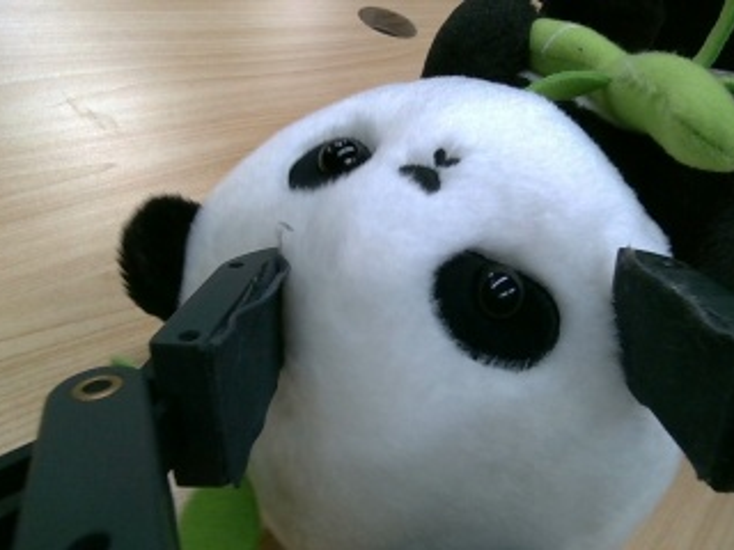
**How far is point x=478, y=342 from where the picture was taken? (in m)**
About 0.090 m

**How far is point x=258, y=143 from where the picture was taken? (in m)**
About 0.257 m

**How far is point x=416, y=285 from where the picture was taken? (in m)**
About 0.101 m

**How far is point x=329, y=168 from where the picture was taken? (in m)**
About 0.102 m

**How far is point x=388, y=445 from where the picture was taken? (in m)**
About 0.100 m

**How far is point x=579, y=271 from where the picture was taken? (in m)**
About 0.090 m

